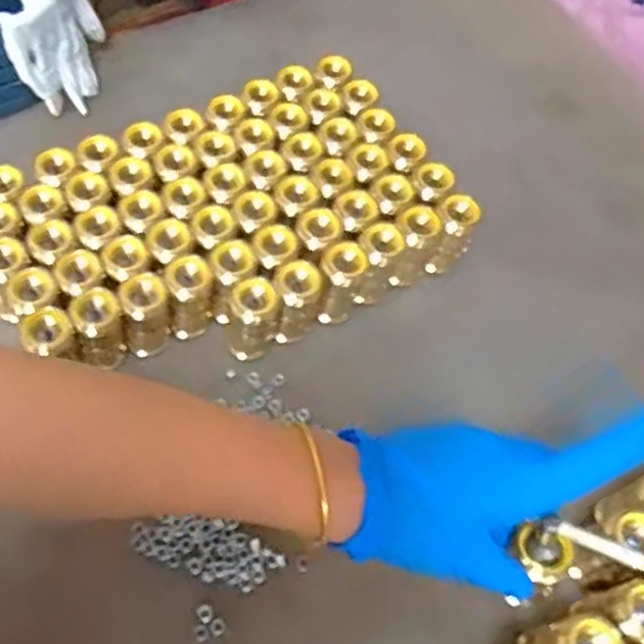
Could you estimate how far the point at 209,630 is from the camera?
0.414 meters

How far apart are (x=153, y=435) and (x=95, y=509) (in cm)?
4.2

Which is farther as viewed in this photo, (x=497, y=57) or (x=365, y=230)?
(x=497, y=57)

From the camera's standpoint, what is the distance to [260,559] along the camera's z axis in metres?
0.436

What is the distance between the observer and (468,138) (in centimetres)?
68.2

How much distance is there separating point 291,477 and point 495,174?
434mm

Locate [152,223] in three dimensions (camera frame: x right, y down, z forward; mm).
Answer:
(-116, -67, 479)

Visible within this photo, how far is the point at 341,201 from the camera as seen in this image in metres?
0.517

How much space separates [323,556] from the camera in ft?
1.469

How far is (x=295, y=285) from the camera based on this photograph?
47.4 cm

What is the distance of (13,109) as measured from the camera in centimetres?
57.6

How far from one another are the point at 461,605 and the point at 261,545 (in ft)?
0.398

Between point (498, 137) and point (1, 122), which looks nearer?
point (1, 122)

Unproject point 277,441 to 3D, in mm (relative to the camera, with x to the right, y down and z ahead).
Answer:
(-21, 53, 330)

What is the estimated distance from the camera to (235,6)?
0.678 metres

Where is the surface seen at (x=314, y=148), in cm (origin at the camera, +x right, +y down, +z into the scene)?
(-0.7, -12.7, 52.8)

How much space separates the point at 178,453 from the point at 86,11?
1.498ft

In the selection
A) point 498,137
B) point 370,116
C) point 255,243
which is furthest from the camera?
point 498,137

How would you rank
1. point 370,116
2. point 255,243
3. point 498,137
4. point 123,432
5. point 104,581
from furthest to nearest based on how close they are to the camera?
point 498,137 > point 370,116 > point 255,243 > point 104,581 > point 123,432

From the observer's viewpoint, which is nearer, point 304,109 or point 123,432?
point 123,432

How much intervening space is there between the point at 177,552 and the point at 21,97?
1.283ft

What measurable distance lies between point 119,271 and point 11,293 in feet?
0.229

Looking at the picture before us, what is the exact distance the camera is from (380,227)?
1.651 ft
